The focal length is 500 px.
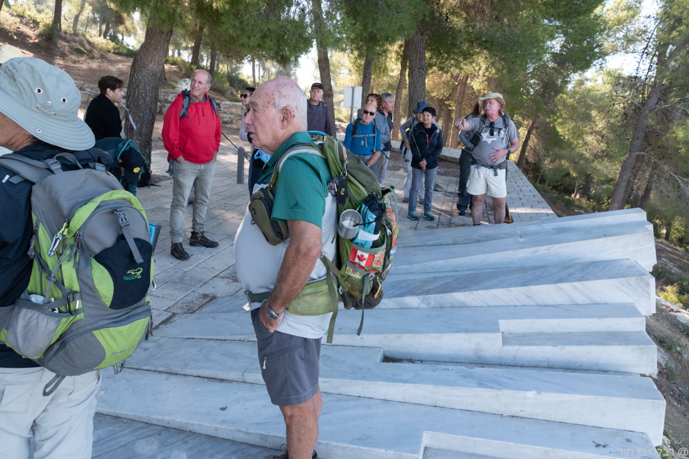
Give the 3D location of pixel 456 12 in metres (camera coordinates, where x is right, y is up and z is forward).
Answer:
(3.00, 5.81, 13.30)

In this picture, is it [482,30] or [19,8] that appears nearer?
[482,30]

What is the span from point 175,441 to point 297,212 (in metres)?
1.71

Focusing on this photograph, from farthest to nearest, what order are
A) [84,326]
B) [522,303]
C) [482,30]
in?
[482,30]
[522,303]
[84,326]

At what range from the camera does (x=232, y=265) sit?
5555mm

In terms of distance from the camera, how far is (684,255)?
23562 mm

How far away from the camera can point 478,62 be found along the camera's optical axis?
18.7 meters

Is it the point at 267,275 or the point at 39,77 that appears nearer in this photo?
the point at 39,77

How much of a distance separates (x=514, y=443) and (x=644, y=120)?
68.6 feet

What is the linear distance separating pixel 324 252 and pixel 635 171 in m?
24.0

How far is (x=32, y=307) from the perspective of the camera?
5.07ft

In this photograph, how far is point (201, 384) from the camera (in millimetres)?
3191

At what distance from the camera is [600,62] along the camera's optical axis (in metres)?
21.7

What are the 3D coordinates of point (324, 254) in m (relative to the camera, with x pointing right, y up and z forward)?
(-0.08, -0.10, 2.06)

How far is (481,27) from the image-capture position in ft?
41.0

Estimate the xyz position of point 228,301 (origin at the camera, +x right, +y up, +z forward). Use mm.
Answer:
(-1066, -660, 4559)

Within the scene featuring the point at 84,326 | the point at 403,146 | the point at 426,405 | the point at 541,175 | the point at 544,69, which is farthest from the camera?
the point at 541,175

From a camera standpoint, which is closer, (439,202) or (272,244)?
(272,244)

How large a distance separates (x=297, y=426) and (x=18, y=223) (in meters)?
1.35

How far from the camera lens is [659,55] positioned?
1967cm

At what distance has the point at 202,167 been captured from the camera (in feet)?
17.7

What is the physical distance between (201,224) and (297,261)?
425cm

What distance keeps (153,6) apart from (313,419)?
661 centimetres
